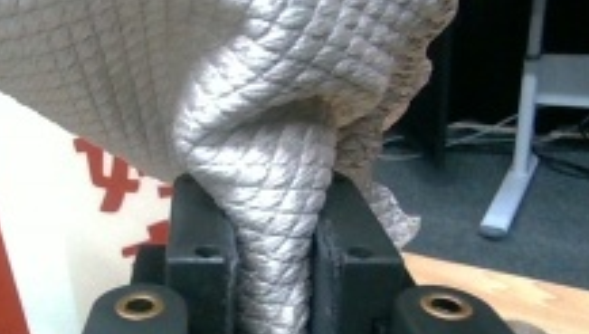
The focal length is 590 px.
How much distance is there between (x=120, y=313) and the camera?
0.224 ft

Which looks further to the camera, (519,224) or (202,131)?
(519,224)

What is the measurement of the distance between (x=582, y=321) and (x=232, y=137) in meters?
0.482

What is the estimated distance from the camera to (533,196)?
1.834 meters

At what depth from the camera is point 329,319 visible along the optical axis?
0.081 metres

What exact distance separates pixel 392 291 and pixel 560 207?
184.1 centimetres

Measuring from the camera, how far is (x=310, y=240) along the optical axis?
90 millimetres

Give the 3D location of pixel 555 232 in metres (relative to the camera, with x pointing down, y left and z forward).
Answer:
(0.173, -0.672, 1.663)

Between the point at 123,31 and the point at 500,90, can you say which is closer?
the point at 123,31

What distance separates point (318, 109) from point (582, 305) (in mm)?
490

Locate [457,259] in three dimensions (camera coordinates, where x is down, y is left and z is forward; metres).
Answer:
(0.238, -0.407, 1.581)

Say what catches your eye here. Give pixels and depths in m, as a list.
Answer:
- cloth (210, 12): 0.081 m

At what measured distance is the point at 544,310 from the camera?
0.508 metres

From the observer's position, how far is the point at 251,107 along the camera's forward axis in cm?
8.5

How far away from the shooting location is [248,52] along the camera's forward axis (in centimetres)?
8.2

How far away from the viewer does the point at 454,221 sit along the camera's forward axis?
1741 millimetres

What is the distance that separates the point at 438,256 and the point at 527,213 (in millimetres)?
335

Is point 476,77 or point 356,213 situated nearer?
point 356,213
